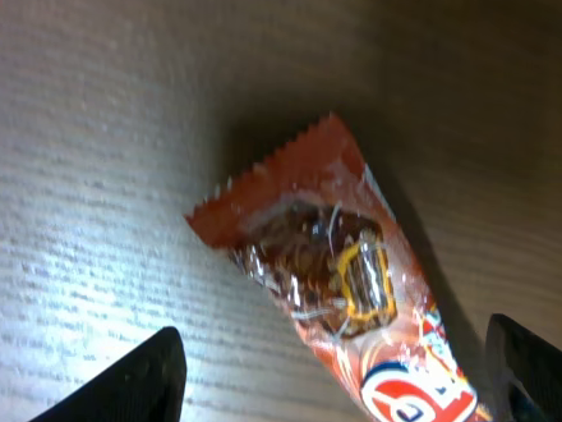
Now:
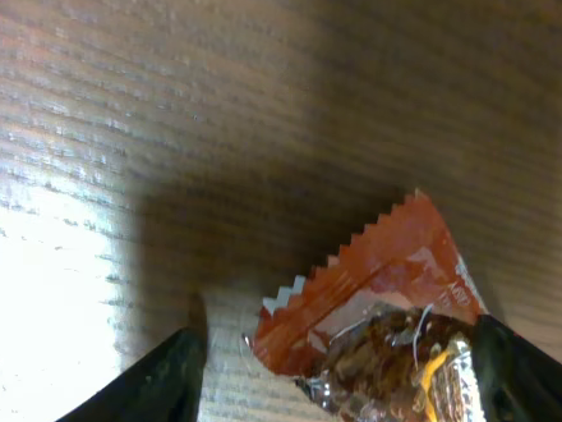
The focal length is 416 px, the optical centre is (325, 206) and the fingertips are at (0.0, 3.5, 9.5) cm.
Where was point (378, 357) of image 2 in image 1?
[295, 241]
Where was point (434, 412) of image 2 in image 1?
[350, 293]
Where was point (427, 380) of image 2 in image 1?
[342, 266]
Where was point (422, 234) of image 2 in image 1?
[333, 148]
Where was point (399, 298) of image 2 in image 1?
[313, 196]
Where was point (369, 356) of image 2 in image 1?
[287, 239]
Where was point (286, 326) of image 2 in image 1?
[218, 213]
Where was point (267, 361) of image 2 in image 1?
[204, 236]
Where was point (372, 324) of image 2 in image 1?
[289, 214]
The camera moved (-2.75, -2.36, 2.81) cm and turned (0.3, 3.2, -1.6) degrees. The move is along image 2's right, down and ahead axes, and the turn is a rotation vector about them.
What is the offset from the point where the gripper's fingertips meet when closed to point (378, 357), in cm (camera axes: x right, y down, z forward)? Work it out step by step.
Same point in image 1: (295, 241)
Lens distortion: small
With the camera's turn undone = (295, 241) rotated by (-0.3, -3.2, 1.6) degrees = (271, 242)
Parallax in y = 242 - 357 = -115 px
Pixels from centre = 242 - 206 = 36 px
Depth = (focal length · move down - pixels from centre · move ahead) / parallax = (416 · (-2.36) - 36 · 2.81) / (-115) = (-981.76 - 101.16) / (-115) = -1082.92 / (-115) = 9.4 cm
Right of the camera = (x - centre x) · depth / focal length = (378 - 325) · 9.4 / 416 = 1.2 cm
Down from the camera = (y - centre y) · depth / focal length = (357 - 206) · 9.4 / 416 = 3.4 cm
From the fingertips = (right, down, depth) - fingertips = (1.2, 3.4, 9.4) - (0.0, 3.5, 9.5) = (1.2, -0.1, -0.1) cm
Between the fingers? yes
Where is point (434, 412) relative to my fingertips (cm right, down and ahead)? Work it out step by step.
Same point in image 1: (350, 293)
Lens distortion: small
With the camera's turn undone = (350, 293) rotated by (-0.3, -3.2, 1.6) degrees = (324, 295)
Parallax in y = 295 - 412 = -117 px
Pixels from centre = 295 - 206 = 89 px
Depth = (focal length · move down - pixels from centre · move ahead) / parallax = (416 · (-2.36) - 89 · 2.81) / (-117) = (-981.76 - 250.09) / (-117) = -1231.85 / (-117) = 10.5 cm
Right of the camera = (x - centre x) · depth / focal length = (434 - 325) · 10.5 / 416 = 2.8 cm
Down from the camera = (y - centre y) · depth / focal length = (412 - 206) · 10.5 / 416 = 5.2 cm
From the fingertips = (right, down, depth) - fingertips = (2.8, 5.2, 10.5) - (0.0, 3.5, 9.5) = (2.8, 1.7, 1.0) cm
Between the fingers? no
